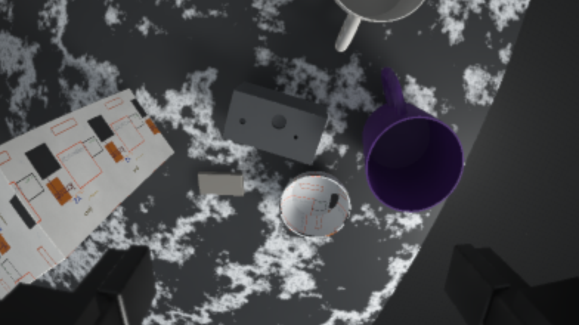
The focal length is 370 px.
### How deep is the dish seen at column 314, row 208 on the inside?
3 centimetres.

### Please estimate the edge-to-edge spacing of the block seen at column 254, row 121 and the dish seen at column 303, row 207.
2 centimetres.

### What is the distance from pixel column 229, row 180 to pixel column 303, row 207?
9 centimetres.

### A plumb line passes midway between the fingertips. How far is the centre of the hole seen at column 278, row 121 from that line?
4 centimetres.

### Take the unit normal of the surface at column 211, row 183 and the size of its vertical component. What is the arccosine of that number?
0°.

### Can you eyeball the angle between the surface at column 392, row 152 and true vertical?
90°.

